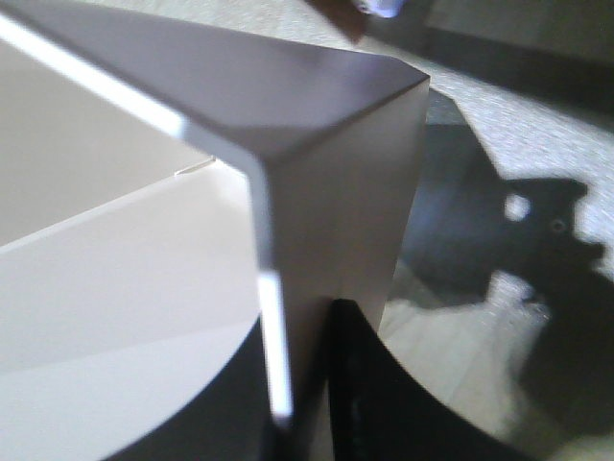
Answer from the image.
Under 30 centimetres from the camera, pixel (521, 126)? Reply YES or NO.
NO.
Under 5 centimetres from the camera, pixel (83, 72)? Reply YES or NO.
NO.
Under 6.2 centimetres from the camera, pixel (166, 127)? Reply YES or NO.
NO.
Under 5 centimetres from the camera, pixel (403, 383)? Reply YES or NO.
NO.
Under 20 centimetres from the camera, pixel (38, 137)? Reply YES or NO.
NO.
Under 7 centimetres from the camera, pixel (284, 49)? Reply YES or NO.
NO.
